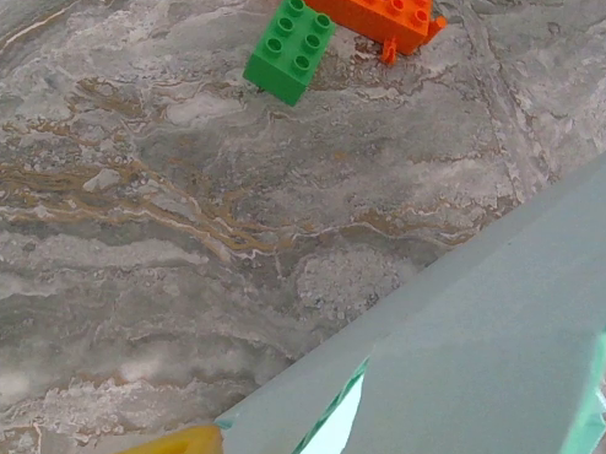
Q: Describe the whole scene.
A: A grey and brown marbled surface fills much of the view, with a green studded brick and an orange one near the top edge. A large, smooth, pale greenish-grey object covers the lower right. Part of something yellow shows at the bottom edge.
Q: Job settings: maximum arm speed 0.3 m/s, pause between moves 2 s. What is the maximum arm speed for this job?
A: 0.3 m/s
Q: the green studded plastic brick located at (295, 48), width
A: 1.2 inches
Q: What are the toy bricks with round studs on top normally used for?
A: Snapping together to build things in play
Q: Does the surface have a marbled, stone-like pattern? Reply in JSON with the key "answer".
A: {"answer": "yes"}
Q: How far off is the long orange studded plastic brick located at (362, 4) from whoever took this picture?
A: 10.7 inches
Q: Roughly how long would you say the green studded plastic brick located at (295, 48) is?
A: 2.0 inches
